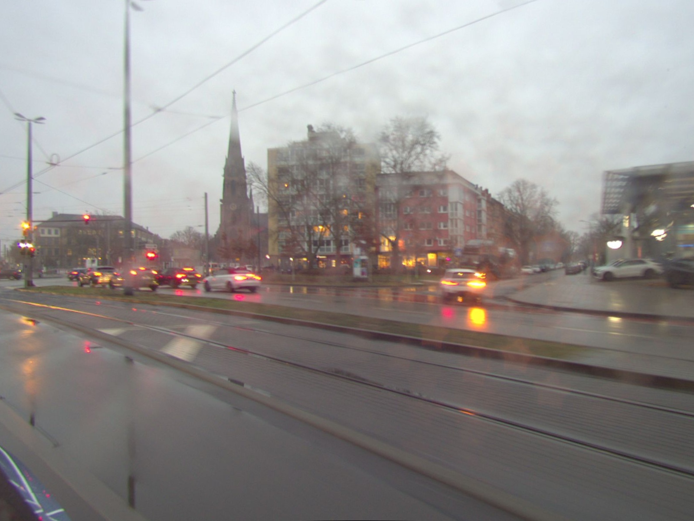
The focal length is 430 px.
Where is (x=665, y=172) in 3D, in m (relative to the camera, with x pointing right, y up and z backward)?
(20.54, 5.53, -27.17)

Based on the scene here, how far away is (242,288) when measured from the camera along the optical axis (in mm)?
24990

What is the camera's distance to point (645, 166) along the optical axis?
27681 mm

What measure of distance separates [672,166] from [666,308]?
1601cm

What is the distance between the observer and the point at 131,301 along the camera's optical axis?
18412mm

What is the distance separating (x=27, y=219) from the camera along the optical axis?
37.0 meters

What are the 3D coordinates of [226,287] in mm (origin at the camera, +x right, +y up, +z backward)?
(-7022, -1522, -25530)

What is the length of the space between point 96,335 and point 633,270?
34.1 metres

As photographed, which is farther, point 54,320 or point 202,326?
point 54,320

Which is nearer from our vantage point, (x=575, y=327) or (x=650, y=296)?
(x=575, y=327)

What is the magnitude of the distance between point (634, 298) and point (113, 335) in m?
20.5

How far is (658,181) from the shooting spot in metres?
28.5

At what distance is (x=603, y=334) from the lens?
9.22 metres

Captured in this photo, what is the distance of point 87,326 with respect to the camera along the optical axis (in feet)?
37.5

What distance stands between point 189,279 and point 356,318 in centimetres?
2219

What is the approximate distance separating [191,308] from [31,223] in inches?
1223

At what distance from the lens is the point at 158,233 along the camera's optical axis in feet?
169

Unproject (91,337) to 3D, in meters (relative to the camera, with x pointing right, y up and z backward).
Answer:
(-5.38, -1.59, -9.34)

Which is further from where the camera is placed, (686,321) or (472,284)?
(472,284)

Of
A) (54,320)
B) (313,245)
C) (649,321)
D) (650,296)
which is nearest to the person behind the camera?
(649,321)

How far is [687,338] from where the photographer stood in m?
8.54

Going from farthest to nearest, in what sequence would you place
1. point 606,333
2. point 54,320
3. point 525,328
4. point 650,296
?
point 650,296 → point 54,320 → point 525,328 → point 606,333

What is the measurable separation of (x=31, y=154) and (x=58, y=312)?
29299mm
